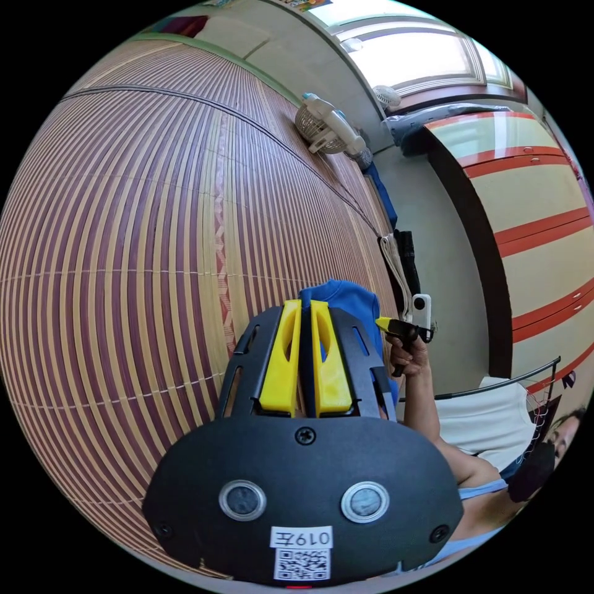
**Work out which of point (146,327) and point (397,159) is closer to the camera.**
point (146,327)

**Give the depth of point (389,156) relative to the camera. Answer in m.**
2.3 metres

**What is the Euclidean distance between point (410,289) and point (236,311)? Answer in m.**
1.4 metres

